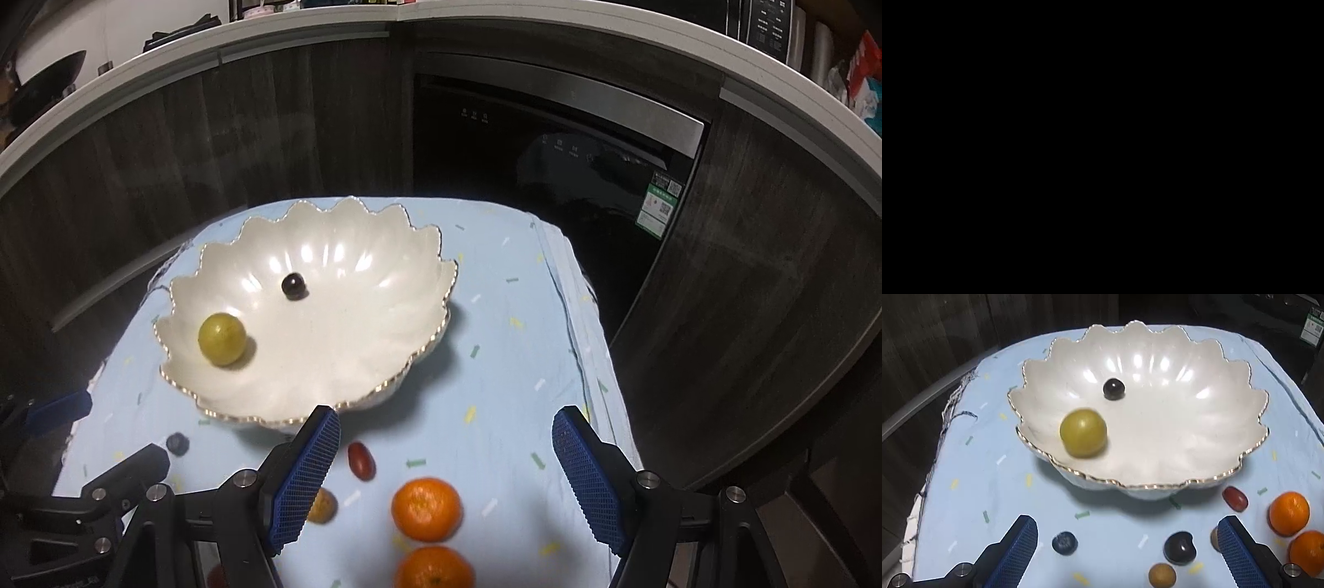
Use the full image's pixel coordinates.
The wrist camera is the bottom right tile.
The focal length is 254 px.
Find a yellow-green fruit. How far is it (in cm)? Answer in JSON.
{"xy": [1083, 433], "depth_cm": 24.5}
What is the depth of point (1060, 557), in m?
0.207
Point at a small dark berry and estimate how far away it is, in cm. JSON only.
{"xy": [1114, 388], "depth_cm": 31.4}
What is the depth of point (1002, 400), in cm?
33.2
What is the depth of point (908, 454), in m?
0.468
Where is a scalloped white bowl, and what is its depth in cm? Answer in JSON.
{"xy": [1213, 433], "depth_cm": 28.6}
